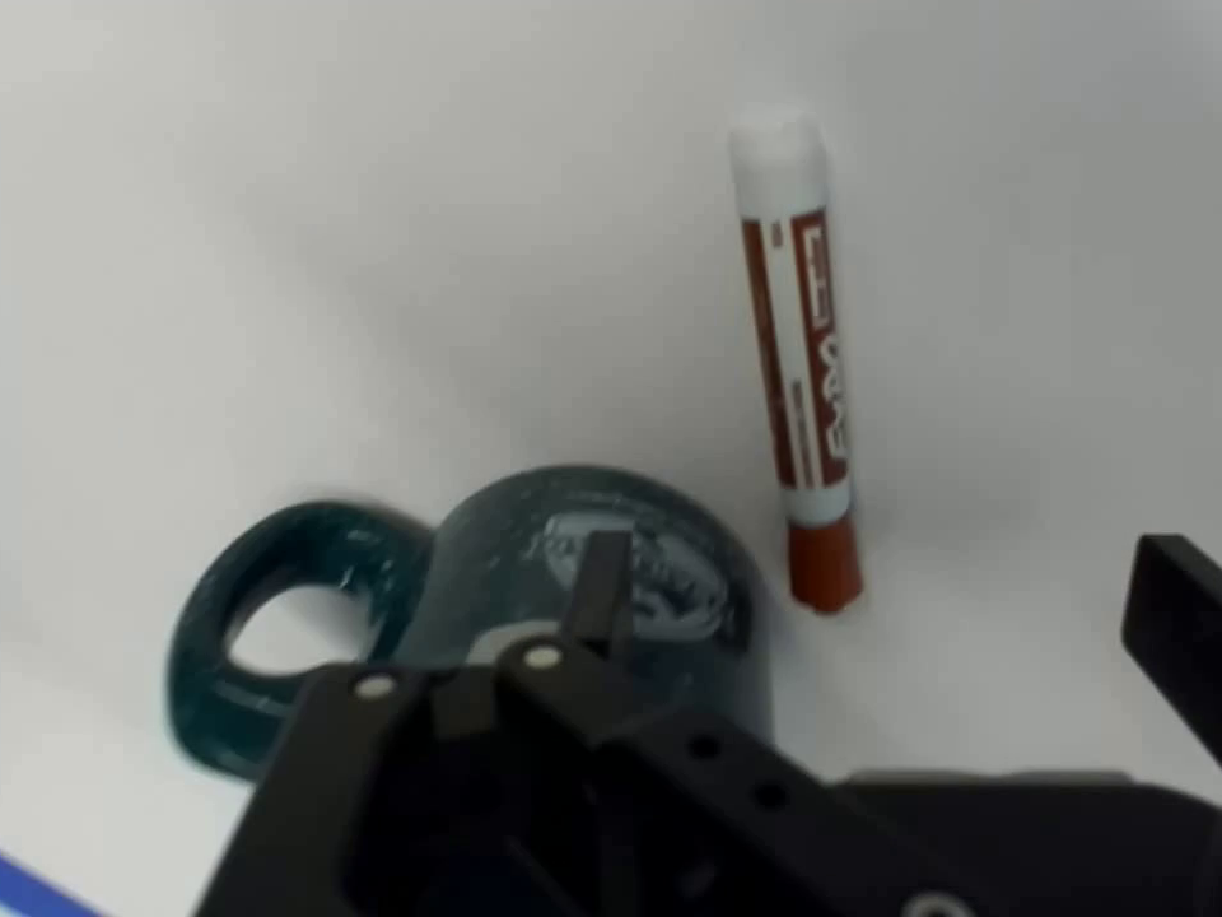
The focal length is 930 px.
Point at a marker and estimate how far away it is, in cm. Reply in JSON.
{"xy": [797, 357], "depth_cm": 21.9}
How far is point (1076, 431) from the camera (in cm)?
22.6
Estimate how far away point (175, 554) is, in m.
0.250
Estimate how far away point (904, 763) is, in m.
0.276
